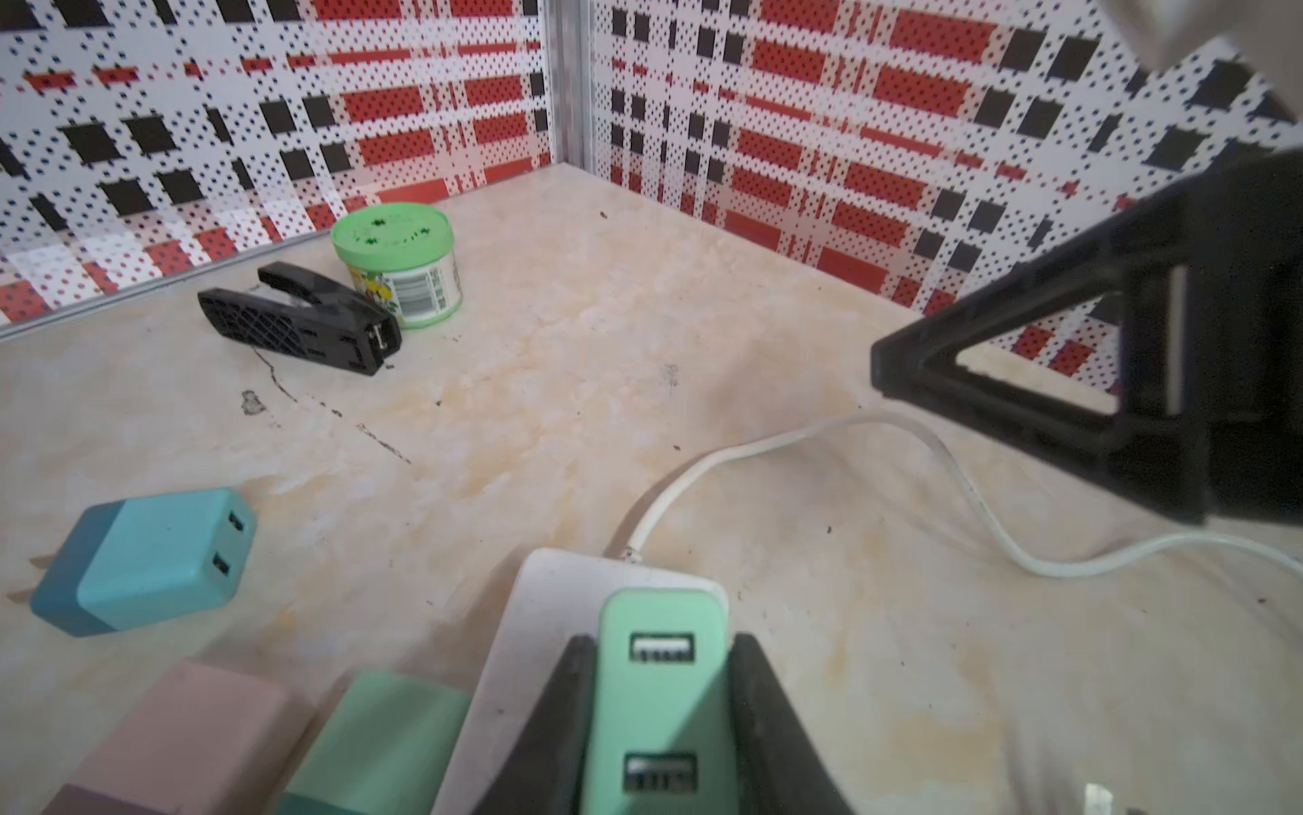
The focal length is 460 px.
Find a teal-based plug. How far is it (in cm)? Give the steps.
Position in the image: (146, 564)
Endpoints: (130, 499), (154, 622)
Span in pixels = sqrt((154 - 130)**2 + (622 - 499)**2) = 125 px
True span ~ 4.4 cm
Distance = focal length * true span / span in pixels = 460 * 4.4 / 125 = 16.2 cm
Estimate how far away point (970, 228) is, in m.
0.387
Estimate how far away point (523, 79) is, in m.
0.506
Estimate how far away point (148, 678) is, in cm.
16.0
